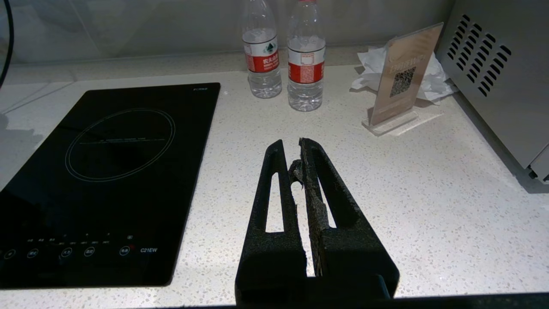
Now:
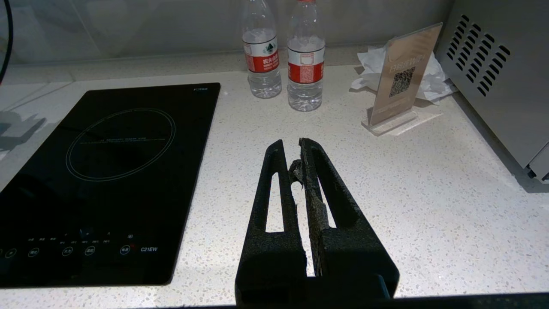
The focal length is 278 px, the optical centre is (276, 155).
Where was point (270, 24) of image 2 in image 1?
[270, 24]
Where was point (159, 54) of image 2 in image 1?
[159, 54]
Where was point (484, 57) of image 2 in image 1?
[485, 57]
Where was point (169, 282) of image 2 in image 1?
[168, 283]
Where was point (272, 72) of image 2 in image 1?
[272, 72]
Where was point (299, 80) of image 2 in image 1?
[299, 80]
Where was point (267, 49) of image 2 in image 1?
[268, 49]
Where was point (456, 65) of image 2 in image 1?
[457, 64]
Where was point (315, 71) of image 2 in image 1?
[315, 71]
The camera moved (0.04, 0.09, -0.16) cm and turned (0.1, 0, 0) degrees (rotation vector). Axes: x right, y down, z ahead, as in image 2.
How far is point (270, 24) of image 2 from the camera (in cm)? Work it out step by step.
In image 1: (270, 24)
Lens distortion: small
With the camera's turn undone = (270, 24) rotated by (-0.1, 0, 0) degrees = (270, 25)
Shift in y = 25 - 24 = 1 px, too small to triangulate
Estimated depth: about 48.1 cm
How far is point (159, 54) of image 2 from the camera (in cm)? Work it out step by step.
In image 1: (159, 54)
Lens distortion: small
With the camera's turn undone = (159, 54) rotated by (-0.1, 0, 0) degrees = (159, 55)
Shift in y = 55 - 54 = 1 px, too small to triangulate
Estimated depth: about 64.0 cm
